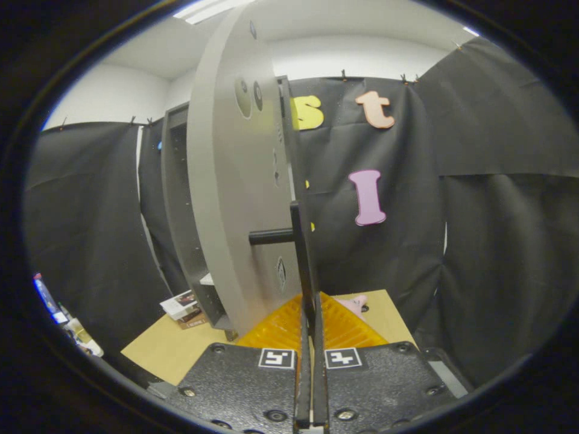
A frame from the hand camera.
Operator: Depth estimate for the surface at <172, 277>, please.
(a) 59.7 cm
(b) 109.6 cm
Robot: b
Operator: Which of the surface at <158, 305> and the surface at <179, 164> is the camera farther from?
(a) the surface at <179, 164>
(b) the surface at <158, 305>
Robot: b
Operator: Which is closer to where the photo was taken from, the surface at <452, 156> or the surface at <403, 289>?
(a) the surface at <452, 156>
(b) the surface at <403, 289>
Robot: a
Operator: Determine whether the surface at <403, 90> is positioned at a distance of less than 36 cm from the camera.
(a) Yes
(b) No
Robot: b
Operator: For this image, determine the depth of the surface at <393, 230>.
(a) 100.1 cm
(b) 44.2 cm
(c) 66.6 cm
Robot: a
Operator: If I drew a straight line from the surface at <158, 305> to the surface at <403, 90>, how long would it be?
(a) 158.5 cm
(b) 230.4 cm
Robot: b
